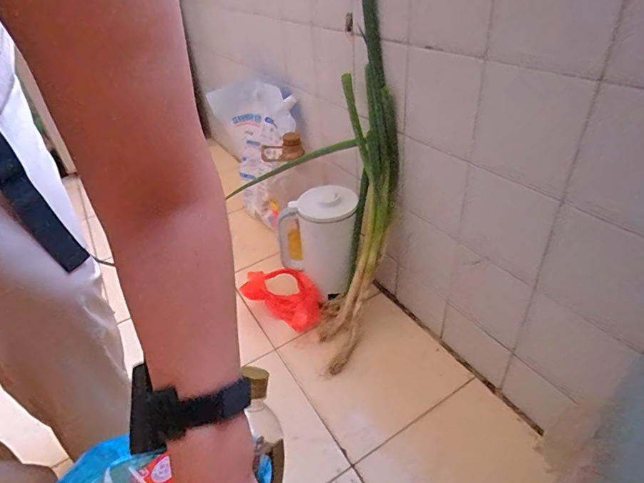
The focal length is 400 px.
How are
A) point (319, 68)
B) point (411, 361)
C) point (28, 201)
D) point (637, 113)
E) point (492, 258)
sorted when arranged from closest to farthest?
point (28, 201)
point (637, 113)
point (492, 258)
point (411, 361)
point (319, 68)

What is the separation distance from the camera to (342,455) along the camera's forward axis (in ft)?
2.356

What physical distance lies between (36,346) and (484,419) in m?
0.722

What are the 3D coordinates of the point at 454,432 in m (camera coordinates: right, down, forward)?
(0.243, 0.349, 0.739)

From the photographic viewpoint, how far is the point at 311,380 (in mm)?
842

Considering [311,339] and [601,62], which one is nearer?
[601,62]

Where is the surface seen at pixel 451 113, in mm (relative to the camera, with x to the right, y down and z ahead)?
(217, -215, 679)

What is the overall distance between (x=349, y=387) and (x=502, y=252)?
398 mm

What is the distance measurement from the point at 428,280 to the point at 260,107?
799 millimetres

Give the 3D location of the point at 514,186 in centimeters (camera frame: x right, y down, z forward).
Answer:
(28.2, -8.0, 59.3)

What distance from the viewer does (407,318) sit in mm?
960

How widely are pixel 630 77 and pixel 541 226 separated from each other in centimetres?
23.3

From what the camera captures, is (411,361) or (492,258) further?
(411,361)

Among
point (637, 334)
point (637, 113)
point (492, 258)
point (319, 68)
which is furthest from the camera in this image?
point (319, 68)

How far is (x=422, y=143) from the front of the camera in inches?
29.36

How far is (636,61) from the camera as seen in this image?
363 mm

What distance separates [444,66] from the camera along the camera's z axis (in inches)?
25.17

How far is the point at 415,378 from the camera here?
82.3 centimetres

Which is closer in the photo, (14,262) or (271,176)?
(14,262)

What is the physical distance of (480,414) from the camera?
758 mm

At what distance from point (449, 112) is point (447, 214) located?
0.178 m

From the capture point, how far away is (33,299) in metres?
0.428

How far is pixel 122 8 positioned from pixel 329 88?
0.799 metres
